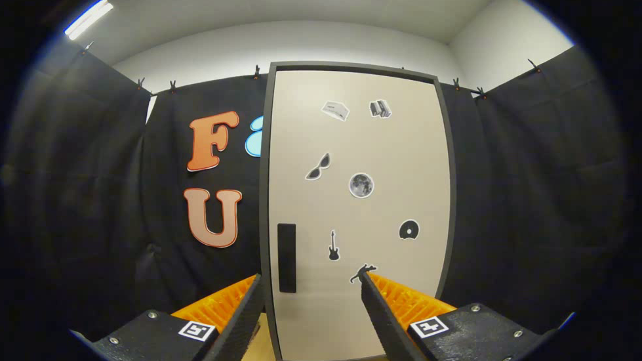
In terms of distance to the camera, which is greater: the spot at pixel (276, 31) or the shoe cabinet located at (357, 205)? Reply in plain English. Measured from the camera, the farther of the spot at pixel (276, 31) and the shoe cabinet located at (357, 205) is the spot at pixel (276, 31).
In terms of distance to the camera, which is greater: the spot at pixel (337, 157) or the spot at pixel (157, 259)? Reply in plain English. Measured from the camera, the farther of the spot at pixel (337, 157) and the spot at pixel (157, 259) is the spot at pixel (157, 259).
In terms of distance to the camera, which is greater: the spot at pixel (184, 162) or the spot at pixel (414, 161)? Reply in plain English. Measured from the camera, the farther of the spot at pixel (184, 162) and the spot at pixel (414, 161) is the spot at pixel (184, 162).
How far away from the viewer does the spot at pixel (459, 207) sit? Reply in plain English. Seen from the camera, the spot at pixel (459, 207) lies at a depth of 87.8 cm.
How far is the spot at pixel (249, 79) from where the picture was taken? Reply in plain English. The photo places the spot at pixel (249, 79) at a depth of 95.6 cm.
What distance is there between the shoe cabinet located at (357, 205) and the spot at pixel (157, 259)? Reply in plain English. From the shoe cabinet located at (357, 205) to the spot at pixel (157, 259) it is 101.6 cm.
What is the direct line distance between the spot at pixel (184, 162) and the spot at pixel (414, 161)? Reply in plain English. The real-world distance between the spot at pixel (184, 162) and the spot at pixel (414, 161) is approximately 95.4 cm.
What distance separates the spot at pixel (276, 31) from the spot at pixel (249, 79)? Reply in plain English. The real-world distance between the spot at pixel (276, 31) and the spot at pixel (249, 79) is approximately 68.1 cm.
